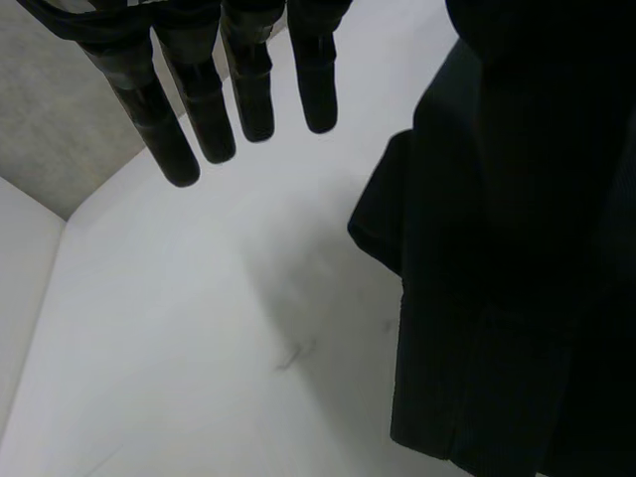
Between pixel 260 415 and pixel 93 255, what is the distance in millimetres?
361

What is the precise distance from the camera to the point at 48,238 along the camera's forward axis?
0.564 metres

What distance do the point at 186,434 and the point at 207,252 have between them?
142 millimetres

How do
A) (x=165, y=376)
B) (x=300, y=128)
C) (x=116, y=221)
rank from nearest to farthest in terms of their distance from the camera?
1. (x=165, y=376)
2. (x=300, y=128)
3. (x=116, y=221)

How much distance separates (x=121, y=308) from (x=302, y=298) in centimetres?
19.3

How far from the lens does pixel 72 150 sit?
617mm

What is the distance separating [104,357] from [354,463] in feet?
0.746

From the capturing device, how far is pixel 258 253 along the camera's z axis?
0.882 feet

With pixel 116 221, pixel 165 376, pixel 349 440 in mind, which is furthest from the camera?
pixel 116 221

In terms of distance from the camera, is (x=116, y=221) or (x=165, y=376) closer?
(x=165, y=376)

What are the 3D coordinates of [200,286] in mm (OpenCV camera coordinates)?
(-86, 33, 282)

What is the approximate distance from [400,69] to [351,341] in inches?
9.83

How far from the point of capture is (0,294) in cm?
41.4

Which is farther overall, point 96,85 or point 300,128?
point 96,85

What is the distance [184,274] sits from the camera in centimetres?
30.6

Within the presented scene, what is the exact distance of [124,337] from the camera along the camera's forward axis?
0.297 meters

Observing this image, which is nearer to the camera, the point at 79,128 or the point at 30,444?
the point at 30,444

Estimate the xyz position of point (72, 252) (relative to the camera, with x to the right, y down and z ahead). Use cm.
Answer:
(-32.3, 1.5, 50.7)

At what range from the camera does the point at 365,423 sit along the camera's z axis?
0.516ft

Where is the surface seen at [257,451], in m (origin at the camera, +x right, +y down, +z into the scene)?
(-0.027, 0.094, 0.174)

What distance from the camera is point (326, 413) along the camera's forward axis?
0.169 metres

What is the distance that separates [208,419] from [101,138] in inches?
22.72

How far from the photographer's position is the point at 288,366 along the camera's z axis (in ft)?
0.640
